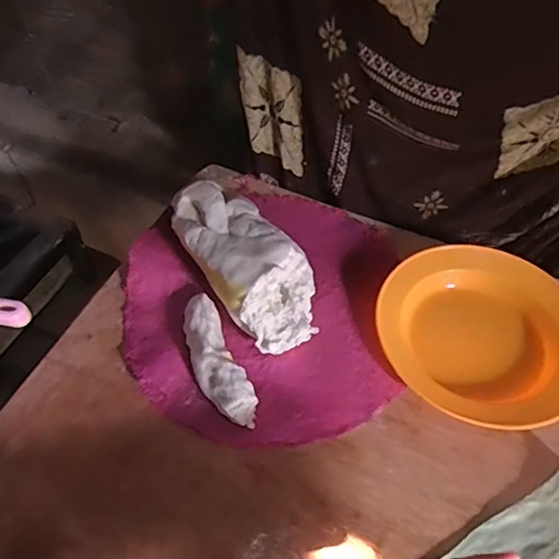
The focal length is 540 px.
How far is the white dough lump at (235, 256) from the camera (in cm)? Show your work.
Edges: (195, 180), (305, 342)
True span: about 22.6 cm
Span in the image = sqrt((305 - 195)^2 + (342 - 180)^2) = 196 px
Distance = focal length * true span / span in the image = 540 * 22.6 / 196 = 62.3 cm
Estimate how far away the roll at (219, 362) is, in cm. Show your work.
Edges: (190, 298), (251, 429)
True span: about 15.4 cm
Span in the image = sqrt((251 - 190)^2 + (429 - 298)^2) = 145 px
Distance = focal length * true span / span in the image = 540 * 15.4 / 145 = 57.4 cm
